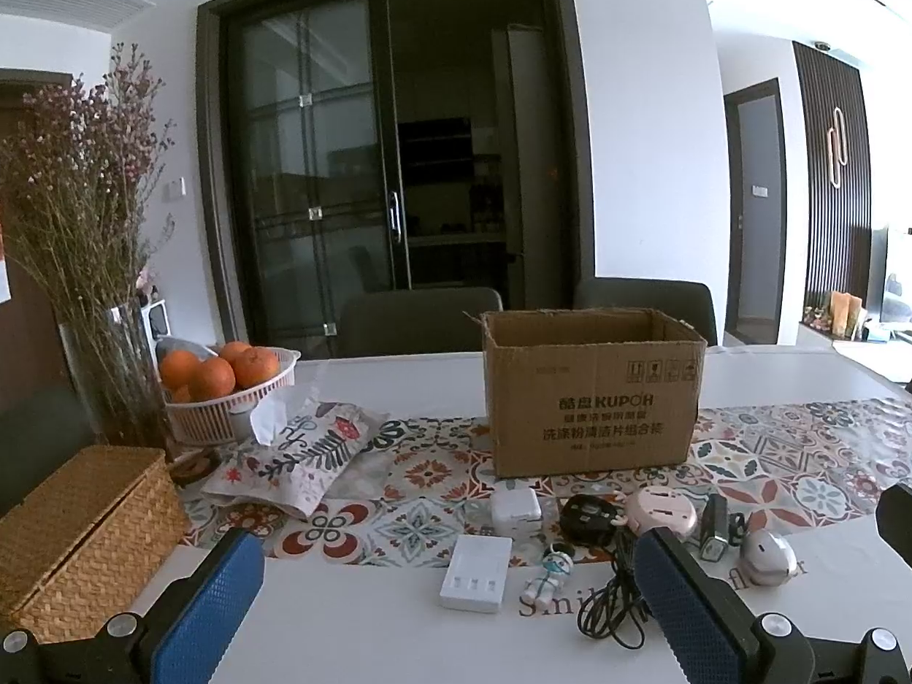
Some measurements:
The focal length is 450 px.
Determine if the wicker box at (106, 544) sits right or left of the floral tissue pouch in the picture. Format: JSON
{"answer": "left"}
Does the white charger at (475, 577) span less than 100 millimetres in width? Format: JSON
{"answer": true}
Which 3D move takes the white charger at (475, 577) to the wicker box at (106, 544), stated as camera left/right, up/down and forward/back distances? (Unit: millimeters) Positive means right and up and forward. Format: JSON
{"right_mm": -324, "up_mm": 14, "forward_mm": -43}
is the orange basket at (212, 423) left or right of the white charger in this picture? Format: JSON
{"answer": "left"}
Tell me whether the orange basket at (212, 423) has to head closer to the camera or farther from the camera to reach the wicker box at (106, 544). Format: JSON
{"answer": "closer"}
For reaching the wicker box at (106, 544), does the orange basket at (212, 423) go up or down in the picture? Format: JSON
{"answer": "down"}
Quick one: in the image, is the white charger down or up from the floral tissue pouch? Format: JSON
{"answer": "down"}
